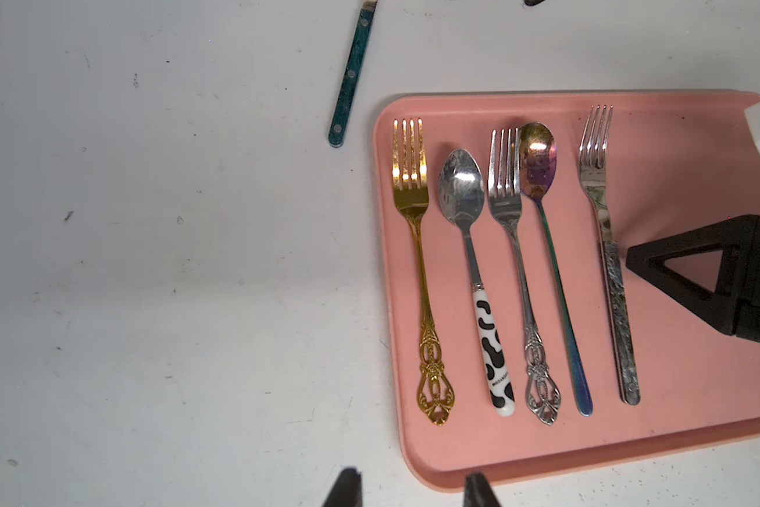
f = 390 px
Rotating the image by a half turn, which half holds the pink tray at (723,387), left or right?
left
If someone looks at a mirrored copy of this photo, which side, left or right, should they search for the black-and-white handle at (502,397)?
left
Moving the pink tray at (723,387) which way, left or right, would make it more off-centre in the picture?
right
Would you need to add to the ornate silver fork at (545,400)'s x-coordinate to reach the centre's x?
no
